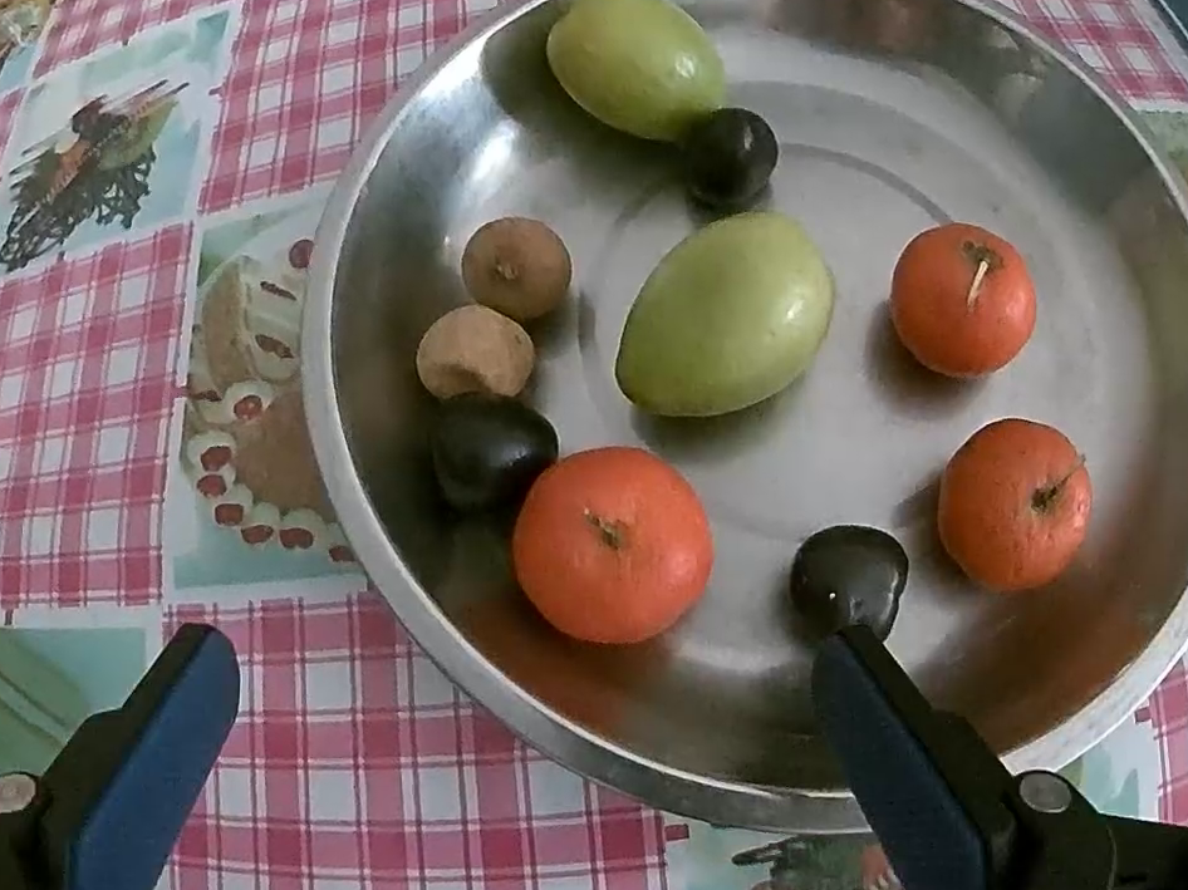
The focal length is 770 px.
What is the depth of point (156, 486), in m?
0.202
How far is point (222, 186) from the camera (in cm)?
23.8
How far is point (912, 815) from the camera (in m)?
0.073
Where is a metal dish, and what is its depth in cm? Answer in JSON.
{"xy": [911, 106], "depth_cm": 20.0}
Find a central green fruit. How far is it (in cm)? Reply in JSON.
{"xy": [729, 315], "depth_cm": 15.2}
